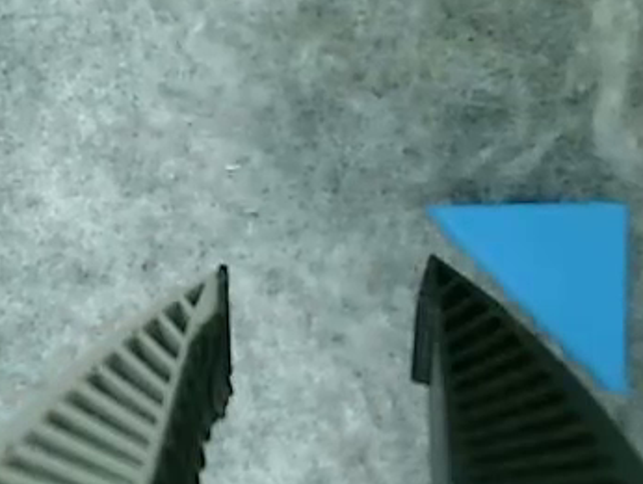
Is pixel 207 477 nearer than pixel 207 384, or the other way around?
pixel 207 384

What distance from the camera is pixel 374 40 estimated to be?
14.0 cm

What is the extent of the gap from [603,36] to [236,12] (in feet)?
0.203

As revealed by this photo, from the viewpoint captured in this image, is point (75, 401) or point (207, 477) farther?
point (207, 477)

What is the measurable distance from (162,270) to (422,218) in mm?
46

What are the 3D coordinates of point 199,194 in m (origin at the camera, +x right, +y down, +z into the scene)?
(-0.021, -0.008, 0.145)

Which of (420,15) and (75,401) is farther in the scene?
(420,15)

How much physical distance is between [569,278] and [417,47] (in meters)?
0.046

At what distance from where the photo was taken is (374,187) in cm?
14.6

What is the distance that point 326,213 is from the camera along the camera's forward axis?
0.147 meters

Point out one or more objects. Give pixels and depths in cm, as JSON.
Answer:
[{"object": "light blue triangle", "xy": [551, 267], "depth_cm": 14.2}]

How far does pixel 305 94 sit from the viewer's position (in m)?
0.142

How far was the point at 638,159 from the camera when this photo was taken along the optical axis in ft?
0.482

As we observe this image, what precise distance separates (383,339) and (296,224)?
26 mm

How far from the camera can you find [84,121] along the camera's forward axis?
0.464ft

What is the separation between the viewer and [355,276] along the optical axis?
15.0cm

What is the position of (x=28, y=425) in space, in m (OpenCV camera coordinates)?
(-0.031, 0.020, 0.092)

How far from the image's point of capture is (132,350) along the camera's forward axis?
0.351ft
